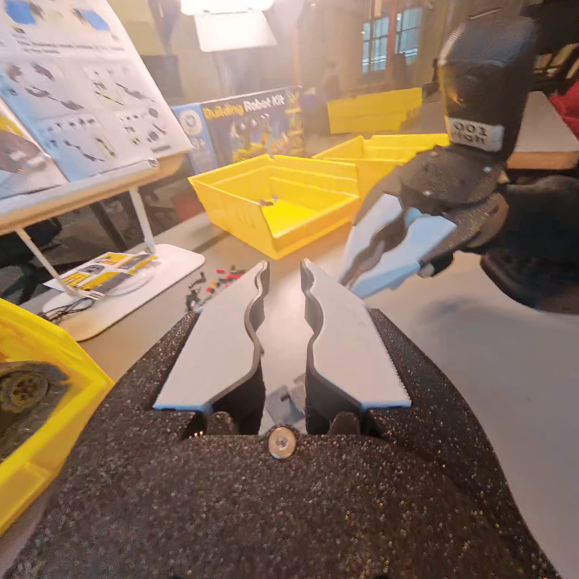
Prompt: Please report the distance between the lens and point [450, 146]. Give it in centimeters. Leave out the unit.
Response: 20.5

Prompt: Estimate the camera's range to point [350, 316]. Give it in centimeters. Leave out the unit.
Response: 9.4

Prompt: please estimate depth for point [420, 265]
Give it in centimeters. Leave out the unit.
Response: 18.0

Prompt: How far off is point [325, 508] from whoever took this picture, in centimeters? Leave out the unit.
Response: 4.3

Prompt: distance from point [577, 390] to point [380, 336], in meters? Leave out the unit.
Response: 0.239

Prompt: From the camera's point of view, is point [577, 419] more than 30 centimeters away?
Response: no

